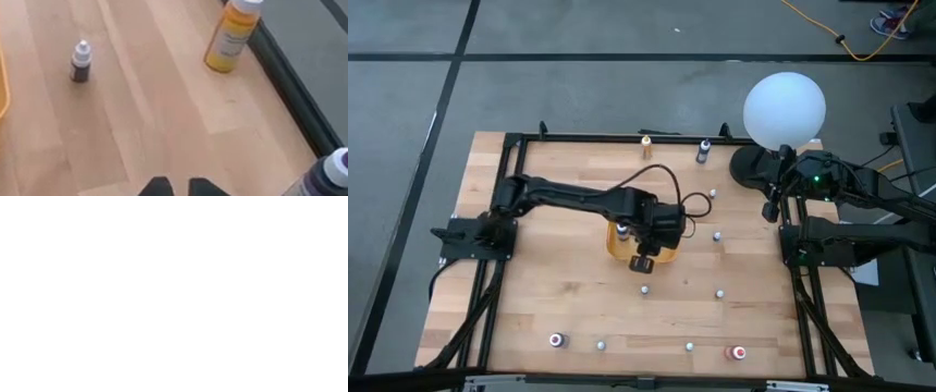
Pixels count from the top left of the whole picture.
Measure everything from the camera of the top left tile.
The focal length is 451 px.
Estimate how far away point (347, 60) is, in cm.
180.0
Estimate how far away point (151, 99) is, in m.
0.46
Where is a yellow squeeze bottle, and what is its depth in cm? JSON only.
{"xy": [238, 22], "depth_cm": 44.1}
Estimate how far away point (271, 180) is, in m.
0.42
